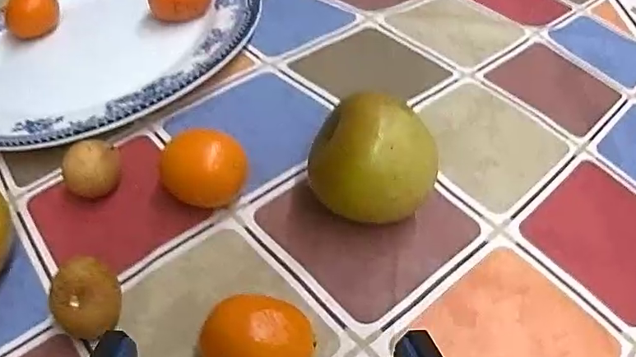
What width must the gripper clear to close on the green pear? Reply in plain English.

The green pear has a width of 4.6 cm.

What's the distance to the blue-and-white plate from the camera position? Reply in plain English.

The scene depth at the blue-and-white plate is 28.4 cm.

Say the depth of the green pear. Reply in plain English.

From where the picture was taken, the green pear is about 16.8 cm away.

